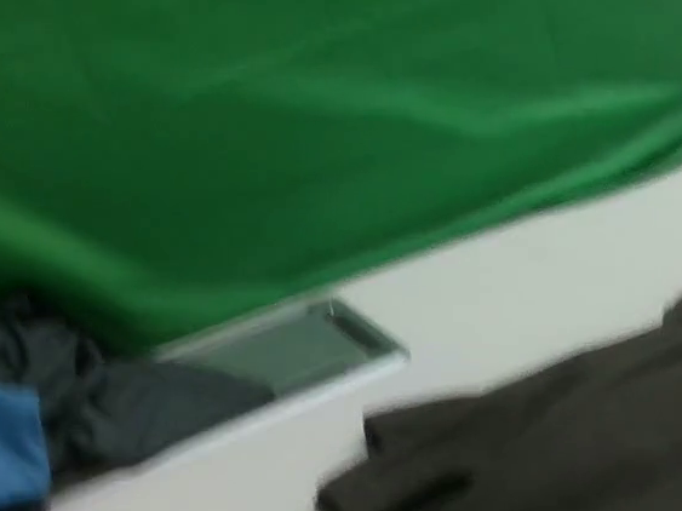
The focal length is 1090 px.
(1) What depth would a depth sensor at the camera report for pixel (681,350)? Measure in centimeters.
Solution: 57.1 centimetres
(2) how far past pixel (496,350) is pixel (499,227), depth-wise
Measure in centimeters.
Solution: 16.0 centimetres
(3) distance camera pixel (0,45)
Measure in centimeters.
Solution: 64.2 centimetres
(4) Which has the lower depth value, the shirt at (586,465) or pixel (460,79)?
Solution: The shirt at (586,465)
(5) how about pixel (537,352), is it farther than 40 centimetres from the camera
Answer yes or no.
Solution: Yes
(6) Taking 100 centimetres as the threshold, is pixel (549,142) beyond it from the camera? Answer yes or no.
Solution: No
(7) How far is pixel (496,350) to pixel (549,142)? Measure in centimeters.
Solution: 23.4 centimetres
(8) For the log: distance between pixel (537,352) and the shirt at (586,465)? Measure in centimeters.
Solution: 17.7 centimetres
